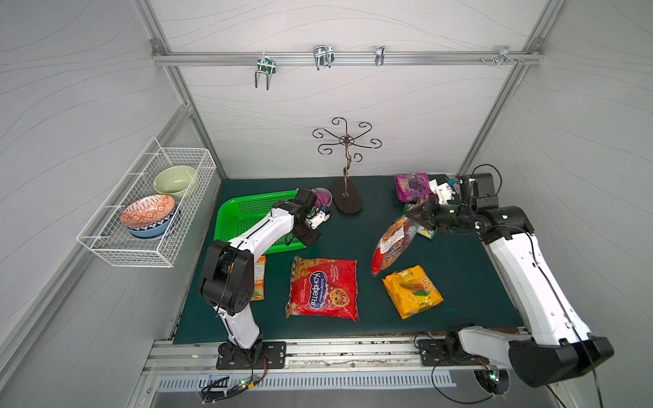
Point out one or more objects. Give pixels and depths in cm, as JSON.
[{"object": "orange patterned bowl", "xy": [144, 210], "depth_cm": 64.3}, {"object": "blue bowl", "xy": [155, 230], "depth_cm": 58.0}, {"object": "metal jewelry tree stand", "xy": [346, 194], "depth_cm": 114.5}]
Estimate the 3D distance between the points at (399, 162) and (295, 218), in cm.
72.7
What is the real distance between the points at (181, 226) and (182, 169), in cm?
19.2
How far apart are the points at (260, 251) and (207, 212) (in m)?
0.708
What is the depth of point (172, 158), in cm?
79.8
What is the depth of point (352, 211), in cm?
108.6
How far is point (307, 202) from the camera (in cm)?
75.4
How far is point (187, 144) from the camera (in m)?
0.969
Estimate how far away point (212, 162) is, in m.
0.811
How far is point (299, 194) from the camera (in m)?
0.754
